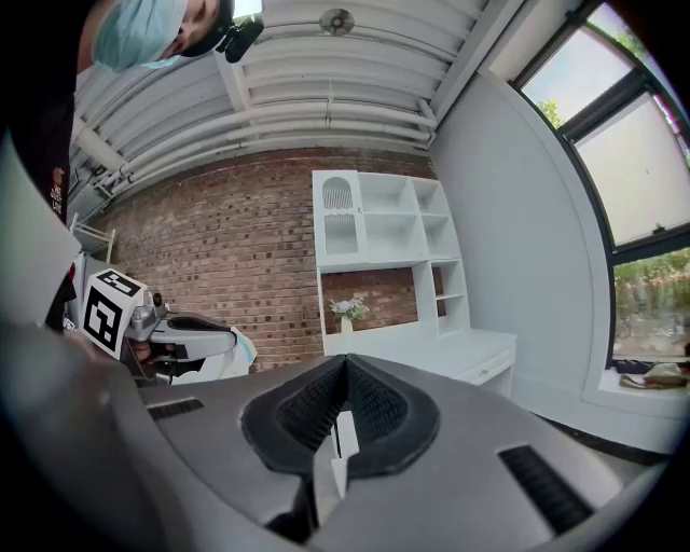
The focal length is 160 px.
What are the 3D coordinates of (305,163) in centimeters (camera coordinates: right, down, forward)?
(-38.9, -104.5, 135.9)

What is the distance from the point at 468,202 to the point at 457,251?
53.9 cm

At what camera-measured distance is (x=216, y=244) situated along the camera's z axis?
115.4 centimetres

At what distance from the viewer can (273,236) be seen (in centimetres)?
121.6

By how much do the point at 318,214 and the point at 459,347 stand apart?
108.9 cm

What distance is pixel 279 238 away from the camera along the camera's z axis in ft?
4.00

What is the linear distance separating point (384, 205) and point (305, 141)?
3.413 ft

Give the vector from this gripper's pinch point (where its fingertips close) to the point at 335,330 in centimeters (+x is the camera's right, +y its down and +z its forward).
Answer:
(-7.2, 36.3, 104.7)

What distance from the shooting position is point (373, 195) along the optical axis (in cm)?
128.6

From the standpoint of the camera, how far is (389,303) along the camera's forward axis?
48.93 inches

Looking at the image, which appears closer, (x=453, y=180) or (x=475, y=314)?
(x=475, y=314)

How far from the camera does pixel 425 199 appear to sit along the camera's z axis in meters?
1.34

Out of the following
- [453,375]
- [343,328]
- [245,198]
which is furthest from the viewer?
[245,198]

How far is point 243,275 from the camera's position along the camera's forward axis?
1.15 meters

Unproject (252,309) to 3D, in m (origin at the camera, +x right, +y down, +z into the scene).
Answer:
(-0.705, 0.275, 1.118)

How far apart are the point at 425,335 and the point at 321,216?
3.379 ft

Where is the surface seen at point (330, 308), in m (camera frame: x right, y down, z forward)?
(-0.118, 0.258, 1.170)

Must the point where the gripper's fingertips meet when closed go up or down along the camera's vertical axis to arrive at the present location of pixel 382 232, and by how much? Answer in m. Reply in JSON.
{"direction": "up", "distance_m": 0.375}

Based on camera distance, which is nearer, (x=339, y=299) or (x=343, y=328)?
(x=343, y=328)

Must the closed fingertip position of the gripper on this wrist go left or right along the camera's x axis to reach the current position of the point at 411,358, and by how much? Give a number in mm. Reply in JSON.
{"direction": "right", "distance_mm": 320}

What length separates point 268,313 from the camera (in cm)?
112.9

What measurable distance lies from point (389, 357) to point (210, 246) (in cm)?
156.6

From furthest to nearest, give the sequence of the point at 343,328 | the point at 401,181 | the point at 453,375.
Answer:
the point at 401,181
the point at 343,328
the point at 453,375

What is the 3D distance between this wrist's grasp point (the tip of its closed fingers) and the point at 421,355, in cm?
81.1

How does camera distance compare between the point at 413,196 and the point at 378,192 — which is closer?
the point at 413,196

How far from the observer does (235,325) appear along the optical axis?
1084mm

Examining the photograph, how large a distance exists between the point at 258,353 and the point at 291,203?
1224mm
